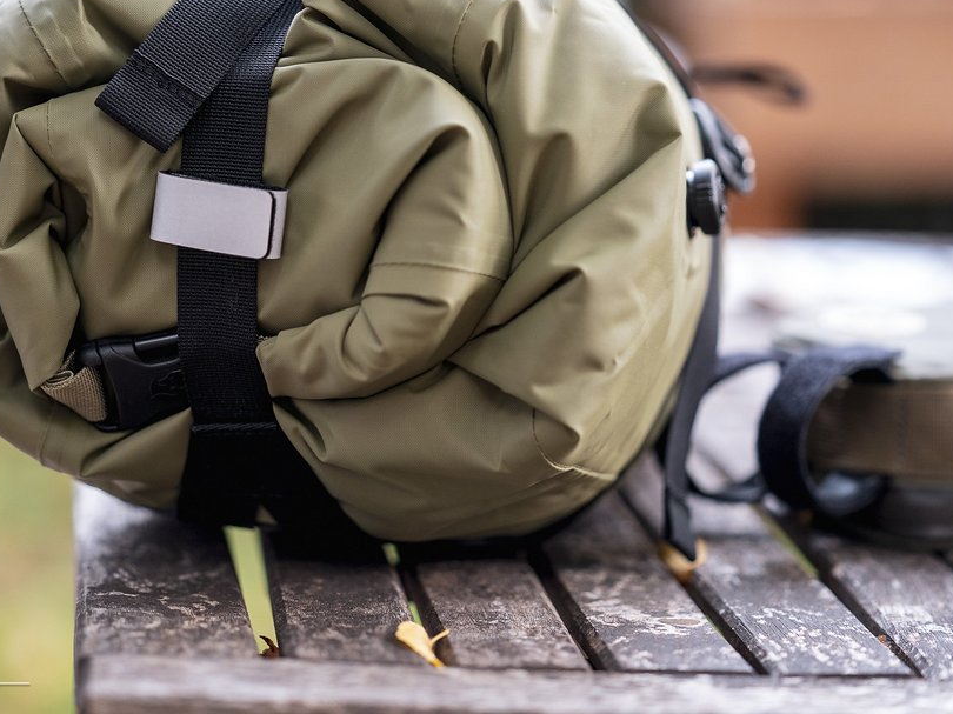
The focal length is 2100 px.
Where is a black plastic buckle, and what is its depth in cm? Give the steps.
Position in the image: (138, 378)
Opposite edges: (99, 339), (173, 414)
Span in the image = √((173 - 99)² + (414 - 339)²) = 105 px
True span ≈ 2.6 cm
Depth = focal length × true span / span in the image = 2100 × 2.6 / 105 = 52.0 cm
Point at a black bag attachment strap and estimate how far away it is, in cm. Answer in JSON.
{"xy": [225, 167], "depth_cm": 50.4}
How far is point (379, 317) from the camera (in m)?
0.49
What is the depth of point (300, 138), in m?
0.50
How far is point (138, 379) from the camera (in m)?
0.52
